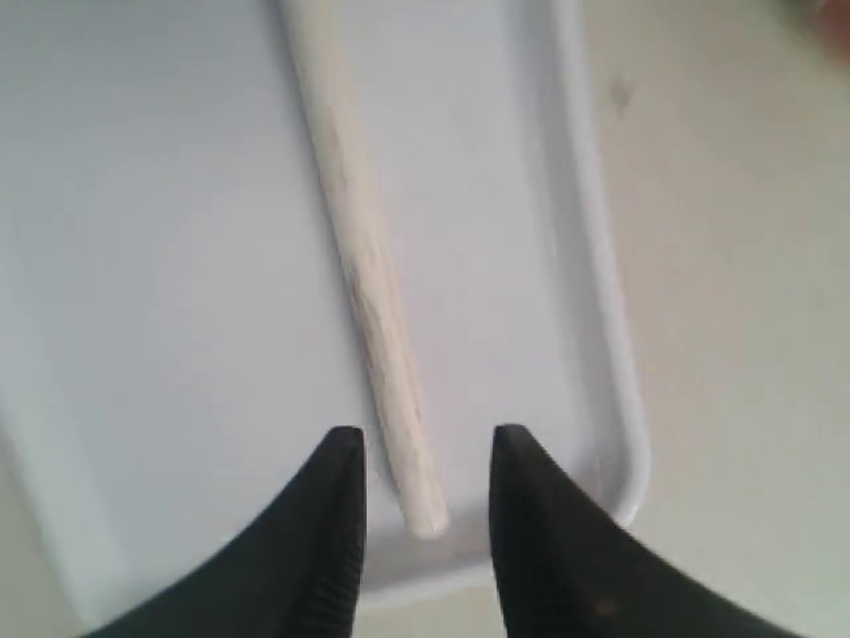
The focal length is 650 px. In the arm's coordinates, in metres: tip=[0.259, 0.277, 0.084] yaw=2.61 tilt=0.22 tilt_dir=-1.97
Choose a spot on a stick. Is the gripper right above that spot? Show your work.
Stick: at (365, 266)
Going straight down, the gripper lands at: (431, 356)
Gap right in the image ≈ -0.022 m
Gap up in the image ≈ 0.029 m
Image right, in the arm's axes = (cos(yaw), sin(yaw)) = (cos(2.61), sin(2.61)) = (-0.862, 0.507)
Image up, in the arm's axes = (-sin(yaw), cos(yaw)) = (-0.507, -0.862)
Move = gap right * image right + gap up * image up = -0.022 * (-0.862, 0.507) + 0.029 * (-0.507, -0.862) = (0.004, -0.036) m
Goal = tip + move = (0.259, 0.277) + (0.004, -0.036) = (0.263, 0.241) m
Distance to move = sqrt(0.004^2 + (-0.036)^2) = 0.036 m
Lined up (within 0.02 m)? 0.036 >= 0.02, so no
